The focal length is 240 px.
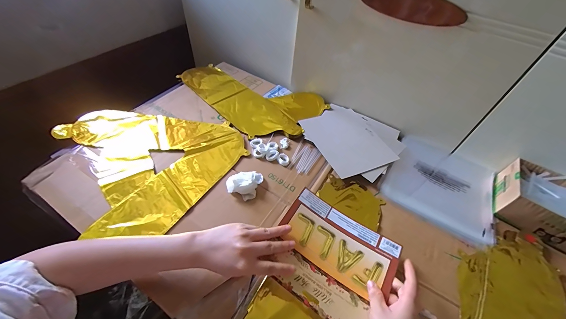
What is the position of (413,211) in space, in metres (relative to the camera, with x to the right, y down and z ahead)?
(0.264, 0.106, 0.497)

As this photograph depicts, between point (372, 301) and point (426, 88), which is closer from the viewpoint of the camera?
point (372, 301)

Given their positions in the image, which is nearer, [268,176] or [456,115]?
[268,176]

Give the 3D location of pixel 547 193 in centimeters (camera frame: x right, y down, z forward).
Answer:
(51.4, 6.6, 47.6)

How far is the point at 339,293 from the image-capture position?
361 millimetres

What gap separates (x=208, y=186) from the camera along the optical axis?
0.486 metres

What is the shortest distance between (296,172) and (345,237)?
171 millimetres

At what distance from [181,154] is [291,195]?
252 mm

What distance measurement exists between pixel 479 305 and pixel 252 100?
62.2 cm

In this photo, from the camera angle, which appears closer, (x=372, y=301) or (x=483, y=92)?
(x=372, y=301)

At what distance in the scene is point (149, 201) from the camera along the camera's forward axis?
0.459 m

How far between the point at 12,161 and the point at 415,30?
130.5 centimetres

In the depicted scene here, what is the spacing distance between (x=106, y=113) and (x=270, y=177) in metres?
0.444

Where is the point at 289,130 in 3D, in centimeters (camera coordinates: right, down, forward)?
(1.5, -7.1, 60.0)

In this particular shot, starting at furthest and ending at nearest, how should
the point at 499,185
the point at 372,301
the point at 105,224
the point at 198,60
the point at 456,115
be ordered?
the point at 198,60, the point at 456,115, the point at 499,185, the point at 105,224, the point at 372,301

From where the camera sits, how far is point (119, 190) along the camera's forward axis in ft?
1.528

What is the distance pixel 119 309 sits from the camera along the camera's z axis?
76.0 centimetres

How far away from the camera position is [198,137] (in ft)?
1.842

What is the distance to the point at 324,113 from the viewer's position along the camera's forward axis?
0.648 meters

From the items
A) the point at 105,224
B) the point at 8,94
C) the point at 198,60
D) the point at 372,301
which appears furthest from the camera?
the point at 198,60

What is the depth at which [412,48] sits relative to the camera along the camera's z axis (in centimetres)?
59.9

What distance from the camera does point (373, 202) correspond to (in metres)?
0.497

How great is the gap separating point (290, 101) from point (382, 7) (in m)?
0.302
